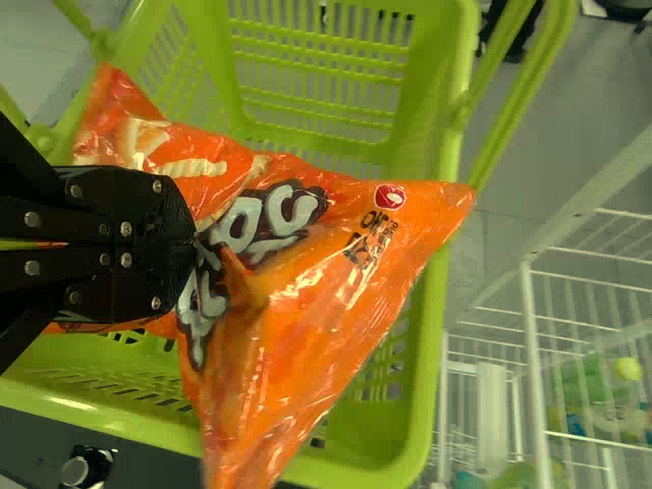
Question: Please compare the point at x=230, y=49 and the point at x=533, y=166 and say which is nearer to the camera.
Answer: The point at x=230, y=49.

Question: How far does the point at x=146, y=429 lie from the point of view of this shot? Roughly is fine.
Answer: 0.2 meters.

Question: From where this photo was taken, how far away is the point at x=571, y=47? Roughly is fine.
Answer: 1.7 meters.

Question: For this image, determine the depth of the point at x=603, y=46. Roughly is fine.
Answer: 1.8 meters.

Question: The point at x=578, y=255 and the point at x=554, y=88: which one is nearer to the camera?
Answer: The point at x=578, y=255.

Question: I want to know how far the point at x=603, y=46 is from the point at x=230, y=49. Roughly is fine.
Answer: 2.0 meters.

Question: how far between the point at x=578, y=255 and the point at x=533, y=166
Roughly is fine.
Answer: 0.3 meters.

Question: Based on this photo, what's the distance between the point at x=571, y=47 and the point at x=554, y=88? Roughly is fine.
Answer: 0.3 meters.

